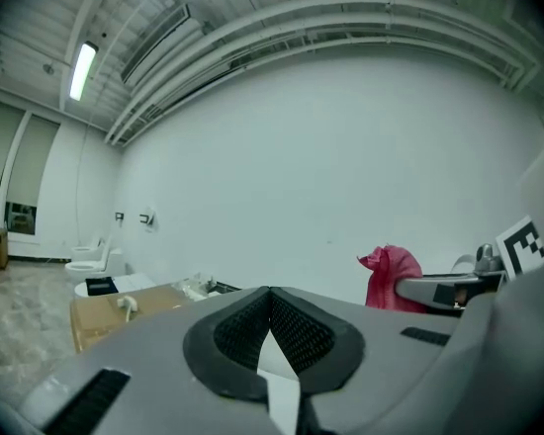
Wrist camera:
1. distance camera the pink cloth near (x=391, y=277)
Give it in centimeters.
15.0 cm
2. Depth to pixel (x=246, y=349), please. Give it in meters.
0.076 m
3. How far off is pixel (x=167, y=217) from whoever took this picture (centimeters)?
124.3 cm
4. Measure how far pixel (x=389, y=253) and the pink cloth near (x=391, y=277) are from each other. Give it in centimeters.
3.0 cm
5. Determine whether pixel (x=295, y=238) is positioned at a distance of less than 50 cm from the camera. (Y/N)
N
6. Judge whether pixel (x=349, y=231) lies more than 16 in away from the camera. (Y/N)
Y
